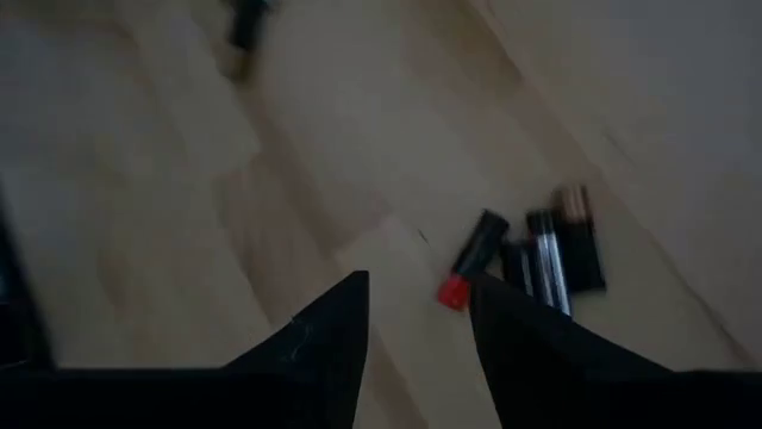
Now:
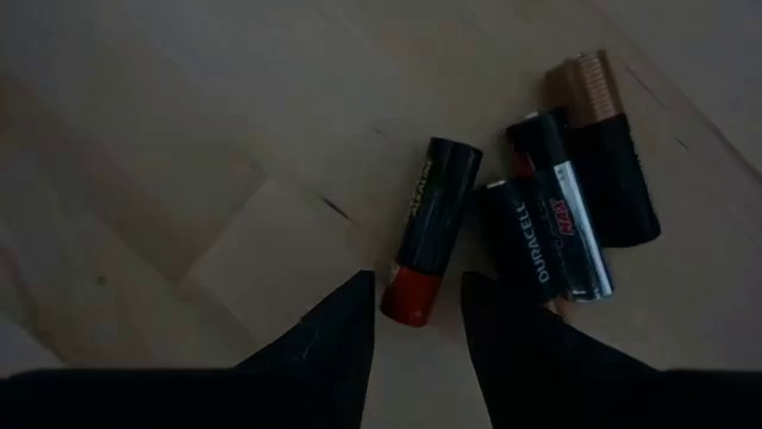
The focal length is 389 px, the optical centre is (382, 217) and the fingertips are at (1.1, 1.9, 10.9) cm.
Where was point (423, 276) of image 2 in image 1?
[464, 282]
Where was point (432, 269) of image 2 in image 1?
[470, 279]
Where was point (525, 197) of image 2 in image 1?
[528, 252]
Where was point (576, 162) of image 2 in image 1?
[560, 241]
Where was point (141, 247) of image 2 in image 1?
[313, 232]
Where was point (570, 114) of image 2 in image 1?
[562, 215]
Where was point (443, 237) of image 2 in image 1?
[479, 263]
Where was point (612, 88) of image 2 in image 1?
[586, 207]
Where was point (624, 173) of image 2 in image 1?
[585, 252]
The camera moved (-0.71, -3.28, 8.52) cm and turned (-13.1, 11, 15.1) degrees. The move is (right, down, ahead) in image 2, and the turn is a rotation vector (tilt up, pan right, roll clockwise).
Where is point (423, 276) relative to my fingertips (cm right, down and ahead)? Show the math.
In image 1: (464, 282)
Lens distortion: small
Without the rotation = (464, 282) rotated by (13.1, -11, -15.1) degrees = (390, 180)
Disparity in y = 180 - 276 = -96 px
Pixels from centre = 180 - 217 = -37 px
Depth = (focal length * move down - pixels from centre * move ahead) / disparity = (389 * (-3.28) - (-37) * 8.52) / (-96) = (-1275.92 - (-315.24)) / (-96) = -960.68 / (-96) = 10.0 cm
Right of the camera = (x - centre x) * depth / focal length = (423 - 382) * 10.0 / 389 = 1.1 cm
Down from the camera = (y - centre y) * depth / focal length = (276 - 217) * 10.0 / 389 = 1.5 cm
From the fingertips = (right, down, depth) - fingertips = (1.1, 1.5, 10.0) - (1.1, 1.9, 10.9) = (0.0, -0.4, -0.9) cm
Between the fingers? yes
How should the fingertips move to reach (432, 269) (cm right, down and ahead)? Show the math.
In image 1: (470, 279)
Lens distortion: small
Without the rotation = (470, 279) rotated by (13.1, -11, -15.1) degrees = (395, 175)
Disparity in y = 175 - 269 = -94 px
Pixels from centre = 175 - 217 = -42 px
Depth = (focal length * move down - pixels from centre * move ahead) / disparity = (389 * (-3.28) - (-42) * 8.52) / (-94) = (-1275.92 - (-357.84)) / (-94) = -918.08 / (-94) = 9.8 cm
Right of the camera = (x - centre x) * depth / focal length = (432 - 382) * 9.8 / 389 = 1.3 cm
Down from the camera = (y - centre y) * depth / focal length = (269 - 217) * 9.8 / 389 = 1.3 cm
From the fingertips = (right, down, depth) - fingertips = (1.3, 1.3, 9.8) - (1.1, 1.9, 10.9) = (0.2, -0.6, -1.1) cm
Between the fingers? yes
